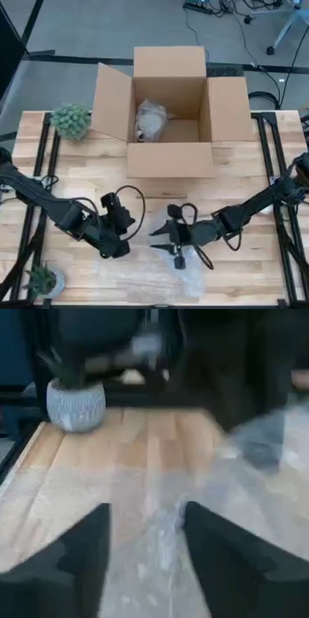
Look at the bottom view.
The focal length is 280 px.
The bubble wrap at (x=145, y=541) is at a depth of 292 mm.
In my own camera frame, to point at the bubble wrap at (x=145, y=541) I have to go down.
